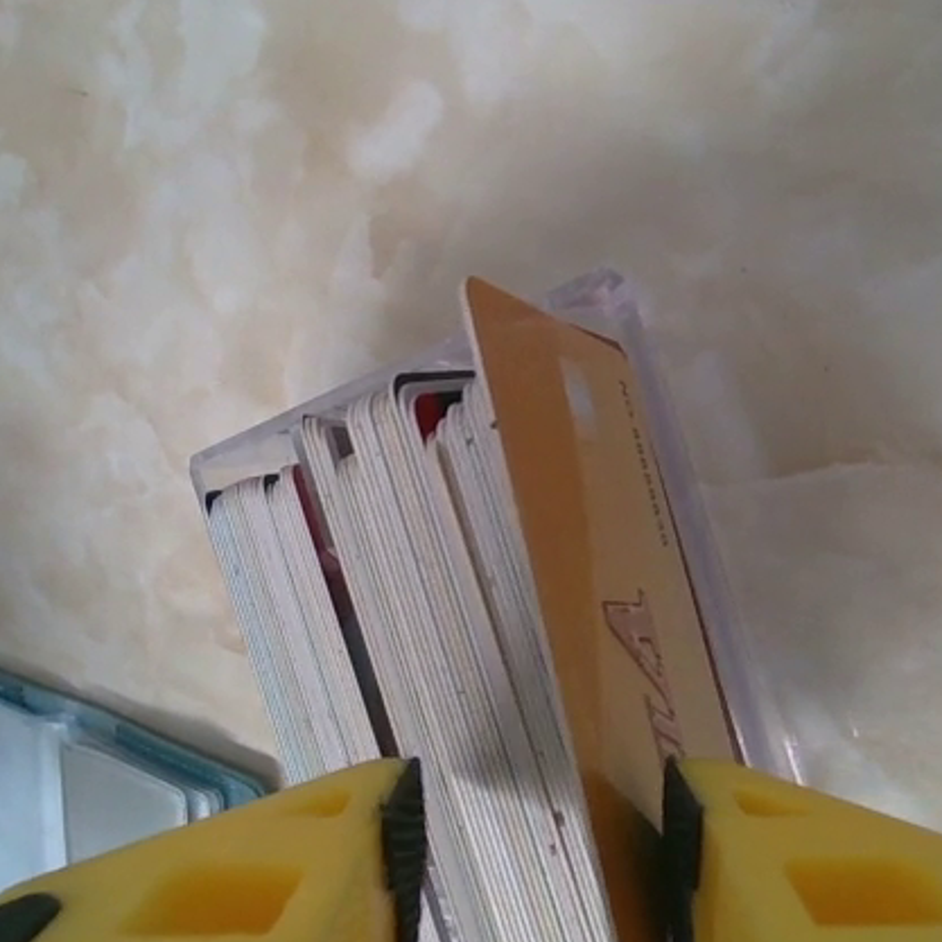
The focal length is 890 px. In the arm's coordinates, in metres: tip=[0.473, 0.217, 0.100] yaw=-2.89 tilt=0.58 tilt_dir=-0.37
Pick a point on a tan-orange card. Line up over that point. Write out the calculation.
Tan-orange card: pixel (595, 570)
Where the gripper would land: (575, 772)
Offset right in the image ~ 0.001 m
Offset up in the image ~ 0.023 m
Image right, in the arm's axes = (cos(yaw), sin(yaw)) = (cos(-2.89), sin(-2.89)) = (-0.969, -0.249)
Image up, in the arm's axes = (-sin(yaw), cos(yaw)) = (0.249, -0.969)
Move = offset right * image right + offset up * image up = 0.001 * (-0.969, -0.249) + 0.023 * (0.249, -0.969) = (0.005, -0.023) m
Goal = tip + move = (0.473, 0.217) + (0.005, -0.023) = (0.478, 0.194) m
Length of the move = sqrt(0.005**2 + (-0.023)**2) = 0.024 m
Already lined up (within 0.02 m)? 0.024 >= 0.02, so no
